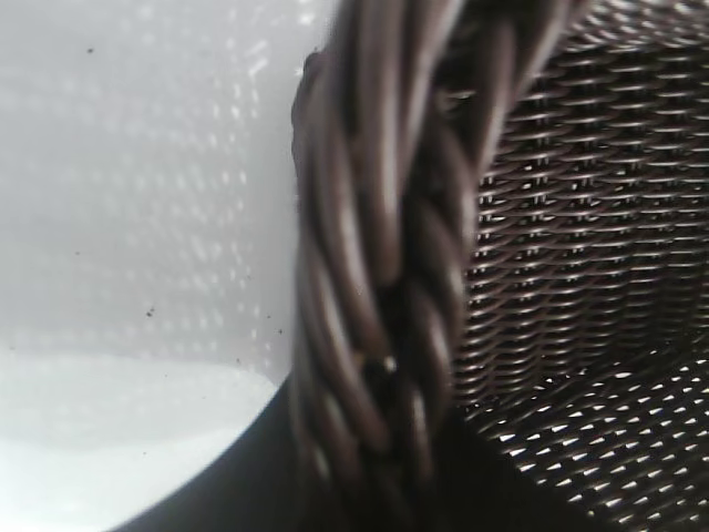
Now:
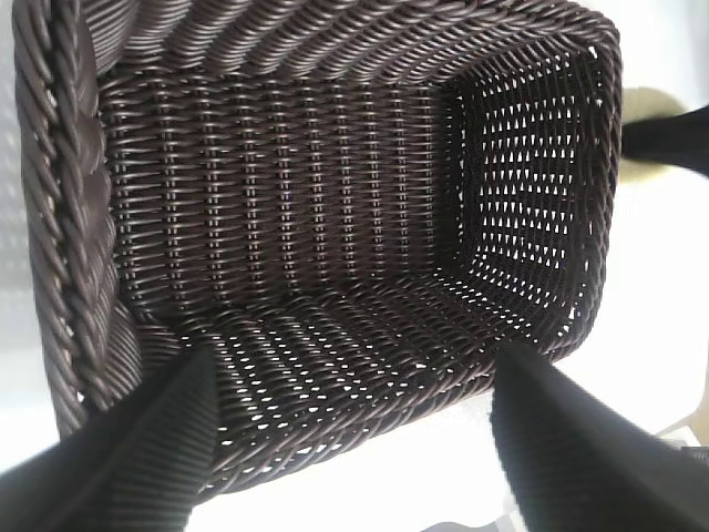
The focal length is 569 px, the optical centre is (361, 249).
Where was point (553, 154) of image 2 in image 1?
out of view
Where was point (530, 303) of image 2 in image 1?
out of view
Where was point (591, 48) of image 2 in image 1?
out of view
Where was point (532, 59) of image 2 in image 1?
out of view
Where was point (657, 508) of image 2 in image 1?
on the gripper
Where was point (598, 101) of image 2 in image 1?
out of view
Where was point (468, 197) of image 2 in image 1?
out of view
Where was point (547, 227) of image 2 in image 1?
out of view
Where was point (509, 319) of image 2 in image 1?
out of view
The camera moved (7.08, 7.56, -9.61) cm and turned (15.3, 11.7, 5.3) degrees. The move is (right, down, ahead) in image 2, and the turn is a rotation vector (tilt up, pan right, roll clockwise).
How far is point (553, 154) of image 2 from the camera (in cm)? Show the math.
Match in image 1: out of view, so can't triangulate
Depth ≈ 32.8 cm
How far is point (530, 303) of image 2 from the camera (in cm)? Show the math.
Match in image 1: out of view, so can't triangulate
Depth ≈ 33.9 cm
